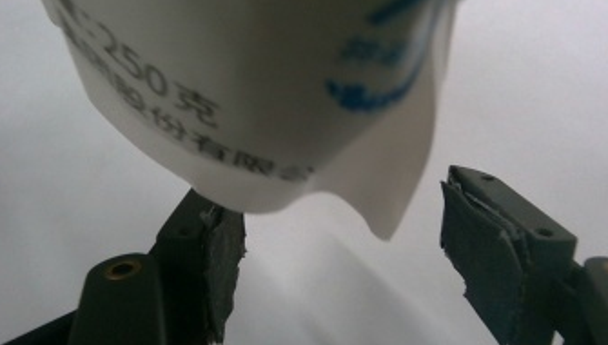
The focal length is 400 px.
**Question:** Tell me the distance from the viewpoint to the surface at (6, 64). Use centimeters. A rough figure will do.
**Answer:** roughly 22 cm

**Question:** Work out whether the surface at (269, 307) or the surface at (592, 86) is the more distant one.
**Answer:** the surface at (592, 86)

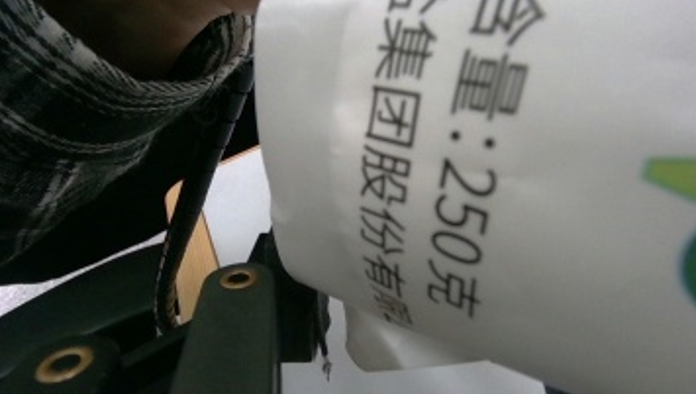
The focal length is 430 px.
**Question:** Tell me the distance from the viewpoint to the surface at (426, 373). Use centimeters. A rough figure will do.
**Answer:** roughly 19 cm

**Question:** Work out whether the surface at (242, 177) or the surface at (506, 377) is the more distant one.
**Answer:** the surface at (242, 177)

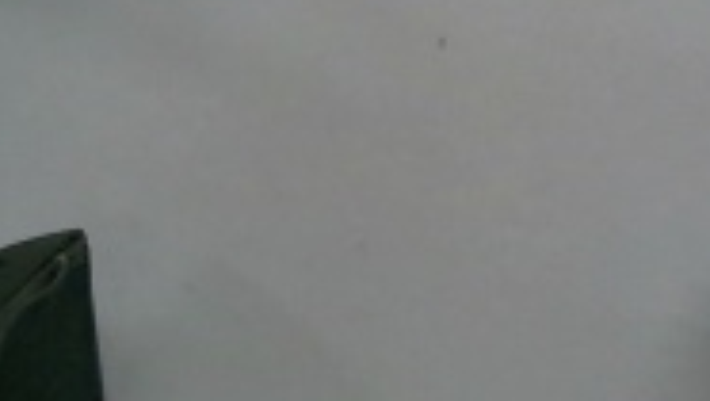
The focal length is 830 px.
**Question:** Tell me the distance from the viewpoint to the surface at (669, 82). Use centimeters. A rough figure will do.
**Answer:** roughly 12 cm

